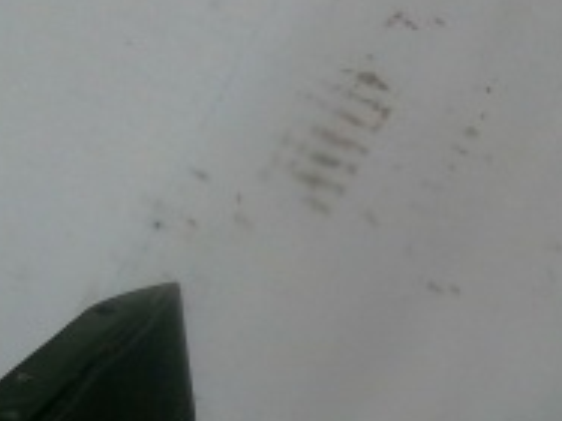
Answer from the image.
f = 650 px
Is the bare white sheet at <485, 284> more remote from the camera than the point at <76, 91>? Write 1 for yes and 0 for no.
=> 0
